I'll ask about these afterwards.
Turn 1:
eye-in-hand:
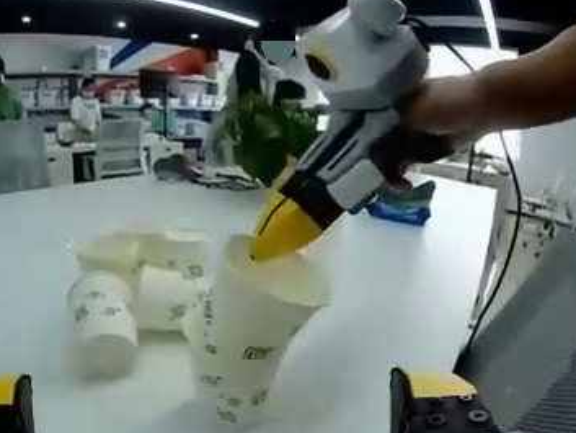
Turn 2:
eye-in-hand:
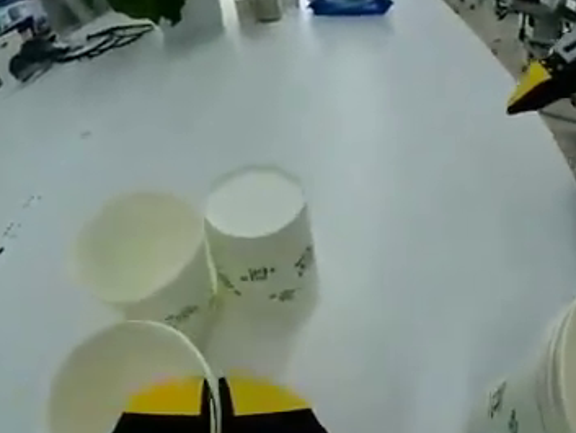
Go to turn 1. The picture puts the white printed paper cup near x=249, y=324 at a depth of 0.190m.
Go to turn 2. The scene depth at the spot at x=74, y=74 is 0.586m.
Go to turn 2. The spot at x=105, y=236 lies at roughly 0.161m from the camera.
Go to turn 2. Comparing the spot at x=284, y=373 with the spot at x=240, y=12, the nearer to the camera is the spot at x=284, y=373.
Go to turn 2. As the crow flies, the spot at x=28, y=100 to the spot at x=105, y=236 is 0.636m.
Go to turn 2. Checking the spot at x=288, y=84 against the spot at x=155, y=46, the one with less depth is the spot at x=288, y=84.
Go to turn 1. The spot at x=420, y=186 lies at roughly 0.826m from the camera.
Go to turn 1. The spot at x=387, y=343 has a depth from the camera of 0.356m.
